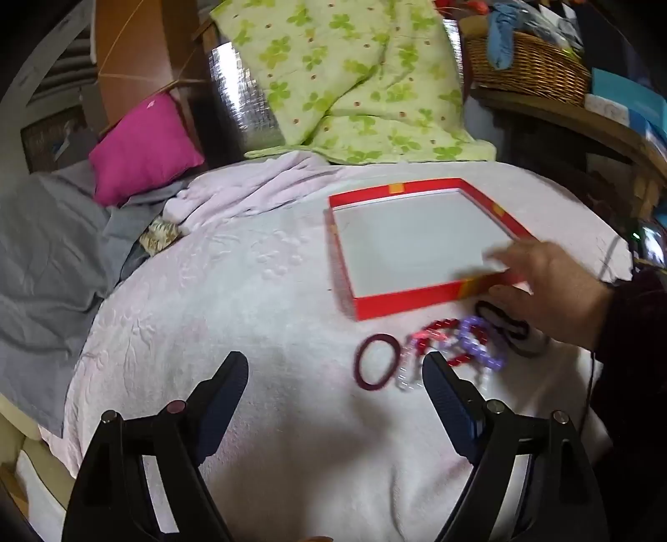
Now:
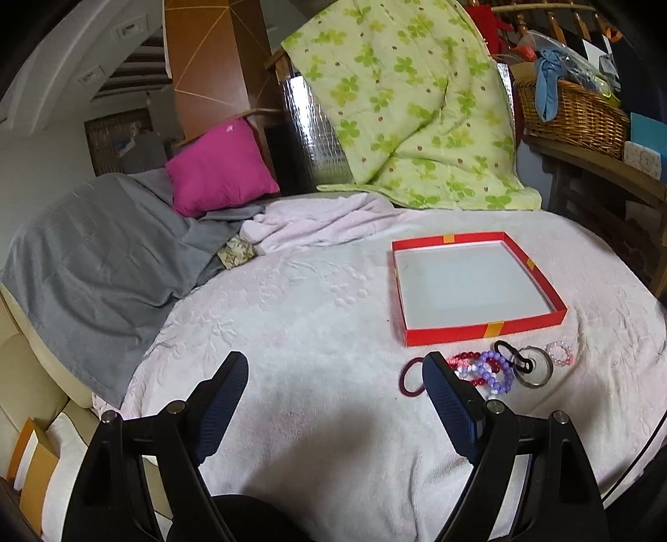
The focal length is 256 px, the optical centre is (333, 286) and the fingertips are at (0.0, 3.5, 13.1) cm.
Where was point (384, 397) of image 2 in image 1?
[335, 395]
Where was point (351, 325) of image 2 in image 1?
[284, 301]
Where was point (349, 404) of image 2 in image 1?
[291, 409]
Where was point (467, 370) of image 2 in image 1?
[446, 345]
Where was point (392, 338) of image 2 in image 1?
[338, 312]
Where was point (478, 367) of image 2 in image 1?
[459, 340]
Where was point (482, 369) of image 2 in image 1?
[466, 341]
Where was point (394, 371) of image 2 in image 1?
[345, 357]
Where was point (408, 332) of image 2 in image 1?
[357, 302]
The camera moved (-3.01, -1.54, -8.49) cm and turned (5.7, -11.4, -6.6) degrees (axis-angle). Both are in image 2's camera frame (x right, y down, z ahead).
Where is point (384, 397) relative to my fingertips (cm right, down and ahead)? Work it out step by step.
Same point in image 1: (335, 395)
Lens distortion: too large to triangulate
Depth ≈ 27.5 cm
Right of the camera ≈ 6.0 cm
Down from the camera ≈ 13.0 cm
Offset = (right, down, depth) − fingertips = (6.0, 13.0, 27.5) − (0.0, 3.5, 13.1) = (6.0, 9.5, 14.4) cm
Between the fingers? no
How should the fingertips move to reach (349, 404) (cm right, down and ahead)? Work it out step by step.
Same point in image 1: (291, 409)
Lens distortion: small
Without the rotation = (291, 409) rotated by (-5.7, 11.4, 6.6) degrees = (326, 436)
Disparity in y = 436 − 404 = 32 px
Pixels from centre = 436 − 286 = 150 px
Depth = (focal length × move down − pixels from centre × move ahead) / disparity = (256 × (-1.54) − 150 × (-8.49)) / 32 = (-394.24 − (-1273.5)) / 32 = 879.26 / 32 = 27.5 cm
Right of the camera ≈ 2.0 cm
Down from the camera ≈ 13.8 cm
Offset = (right, down, depth) − fingertips = (2.0, 13.8, 27.5) − (0.0, 3.5, 13.1) = (2.0, 10.3, 14.4) cm
Between the fingers? no
